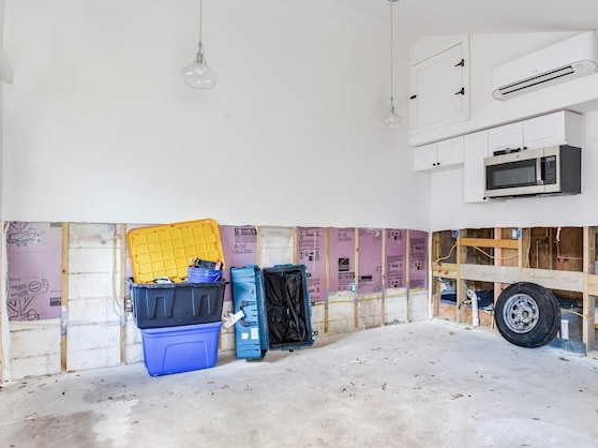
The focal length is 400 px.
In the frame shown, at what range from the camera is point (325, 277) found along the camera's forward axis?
16.2ft

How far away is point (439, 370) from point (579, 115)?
308 cm

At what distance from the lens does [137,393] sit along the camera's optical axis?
318cm

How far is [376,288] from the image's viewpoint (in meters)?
5.35

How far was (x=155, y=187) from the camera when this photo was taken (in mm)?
4034

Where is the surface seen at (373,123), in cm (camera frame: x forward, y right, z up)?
(539, 101, 135)

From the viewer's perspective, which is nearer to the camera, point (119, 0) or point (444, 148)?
point (119, 0)

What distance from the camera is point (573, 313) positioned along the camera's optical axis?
13.6 ft

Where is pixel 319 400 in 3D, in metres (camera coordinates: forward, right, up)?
(3.01, 0.16, -1.33)

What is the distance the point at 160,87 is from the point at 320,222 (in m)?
2.31

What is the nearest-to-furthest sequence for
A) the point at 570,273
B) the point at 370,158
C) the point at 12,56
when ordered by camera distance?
the point at 12,56 < the point at 570,273 < the point at 370,158

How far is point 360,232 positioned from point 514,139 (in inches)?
82.9

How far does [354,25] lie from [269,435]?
15.8ft

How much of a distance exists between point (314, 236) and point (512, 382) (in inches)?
100

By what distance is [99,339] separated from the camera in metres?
3.79

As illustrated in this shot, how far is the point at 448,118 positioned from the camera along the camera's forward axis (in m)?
5.25

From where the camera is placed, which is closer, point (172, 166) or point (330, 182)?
point (172, 166)

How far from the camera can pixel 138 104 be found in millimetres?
3972

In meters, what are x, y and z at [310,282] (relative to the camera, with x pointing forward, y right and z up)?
(4.85, 0.14, -0.71)

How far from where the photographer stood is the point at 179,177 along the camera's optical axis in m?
4.14

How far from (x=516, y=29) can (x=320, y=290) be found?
3678 millimetres

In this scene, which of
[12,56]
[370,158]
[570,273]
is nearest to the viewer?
[12,56]

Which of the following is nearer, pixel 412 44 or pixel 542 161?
pixel 542 161
